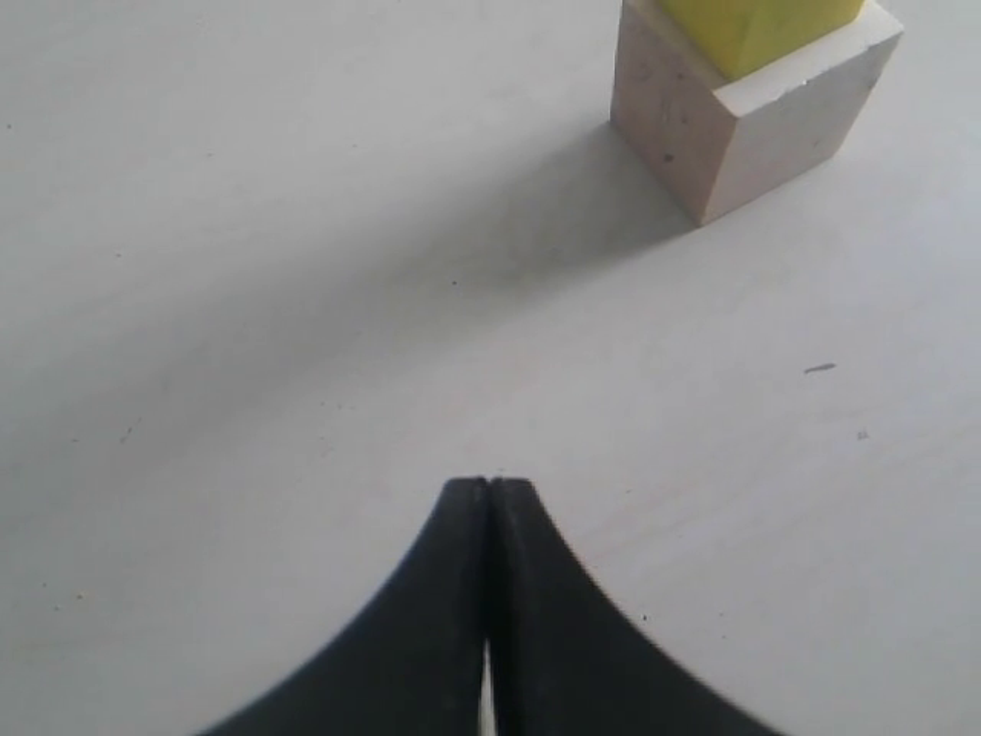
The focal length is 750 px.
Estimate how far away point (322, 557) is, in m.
0.315
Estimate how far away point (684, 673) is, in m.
0.068
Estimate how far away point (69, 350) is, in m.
0.363
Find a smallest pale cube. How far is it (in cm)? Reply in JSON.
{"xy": [724, 141], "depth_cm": 30.3}
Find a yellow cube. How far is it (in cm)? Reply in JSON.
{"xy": [744, 34], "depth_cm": 27.4}
